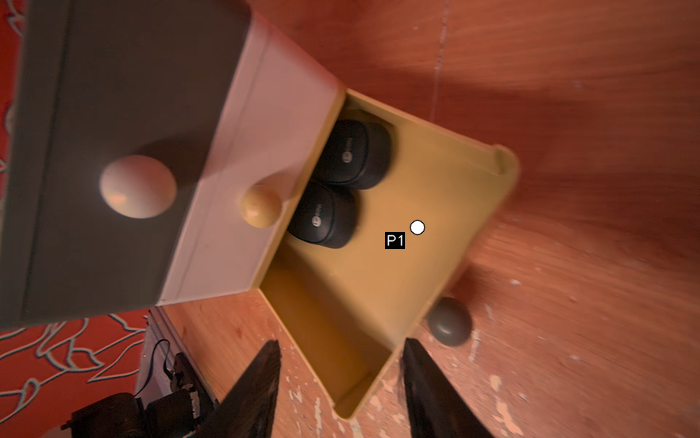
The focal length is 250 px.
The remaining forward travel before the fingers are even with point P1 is 4.7 inches.
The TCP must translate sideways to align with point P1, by 2.4 inches right.
